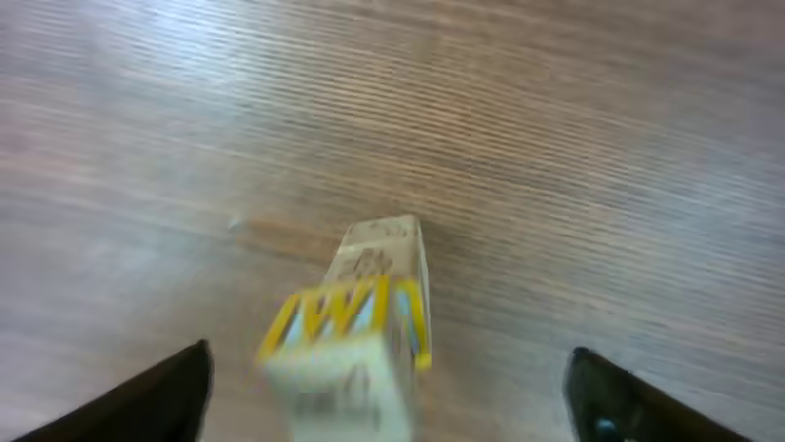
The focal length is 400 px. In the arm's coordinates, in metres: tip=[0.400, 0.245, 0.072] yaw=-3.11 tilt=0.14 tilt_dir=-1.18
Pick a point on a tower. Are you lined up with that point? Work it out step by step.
Tower: at (357, 317)
Where the gripper would land: (388, 365)
Gap right in the image ≈ -0.008 m
Gap up in the image ≈ 0.012 m
Image right, in the arm's axes = (cos(yaw), sin(yaw)) = (cos(-3.11), sin(-3.11)) = (-1.000, -0.032)
Image up, in the arm's axes = (-sin(yaw), cos(yaw)) = (0.032, -1.000)
Move = gap right * image right + gap up * image up = -0.008 * (-1.000, -0.032) + 0.012 * (0.032, -1.000) = (0.008, -0.012) m
Goal = tip + move = (0.400, 0.245) + (0.008, -0.012) = (0.408, 0.233) m
Length of the move = sqrt(0.008^2 + (-0.012)^2) = 0.014 m
Lined up (within 0.02 m)? 0.014 < 0.02, so yes
